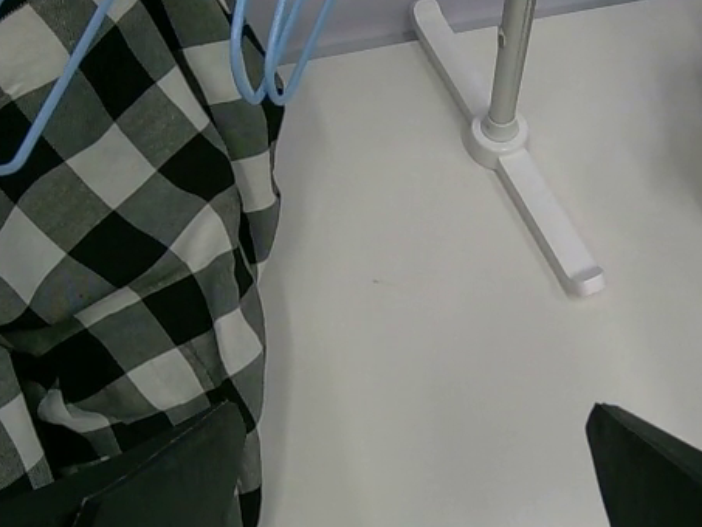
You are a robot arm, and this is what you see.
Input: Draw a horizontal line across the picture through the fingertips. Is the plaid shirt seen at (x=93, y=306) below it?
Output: no
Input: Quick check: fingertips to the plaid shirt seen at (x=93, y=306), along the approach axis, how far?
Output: 19.1 centimetres
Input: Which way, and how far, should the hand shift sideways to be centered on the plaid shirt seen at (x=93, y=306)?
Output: 21.8 centimetres to the left
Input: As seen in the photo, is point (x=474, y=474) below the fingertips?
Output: yes
